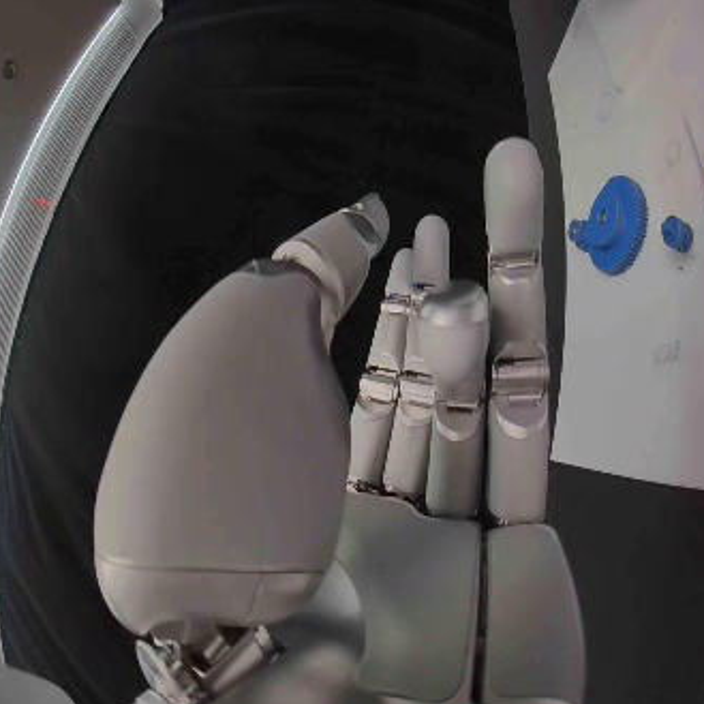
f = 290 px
**Question:** Any idea how far the surface at (352, 354) is from the surface at (482, 112)? (in mm) Roughly is fine.
**Answer:** About 598 mm.

**Question:** Any idea how far the surface at (401, 155) is from the surface at (262, 217)? (in mm) Roughly is fine.
**Answer:** About 343 mm.

**Question:** Any idea how far the surface at (155, 217) is from the surface at (580, 332)? (in mm) Roughly is fine.
**Answer:** About 902 mm.

**Question:** please estimate depth for the surface at (580, 332)
(in mm) Roughly is fine.
**Answer:** About 213 mm.

